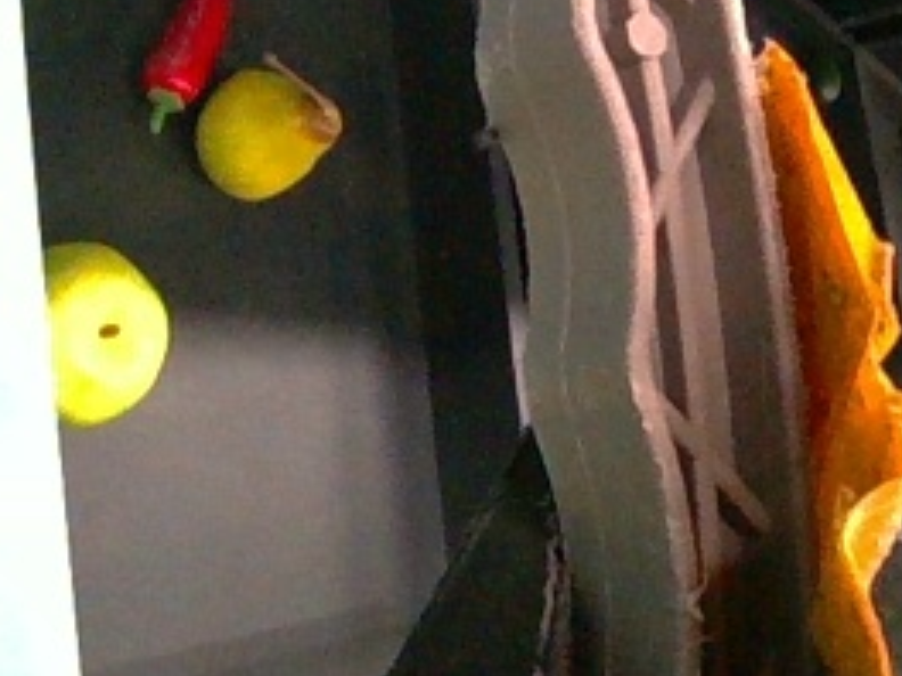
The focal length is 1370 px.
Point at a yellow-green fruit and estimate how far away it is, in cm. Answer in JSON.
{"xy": [264, 131], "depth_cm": 72.5}
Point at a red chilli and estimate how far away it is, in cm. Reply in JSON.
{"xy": [189, 46], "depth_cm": 72.5}
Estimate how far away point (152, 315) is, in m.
0.595
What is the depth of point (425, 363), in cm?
90.1
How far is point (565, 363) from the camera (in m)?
0.077
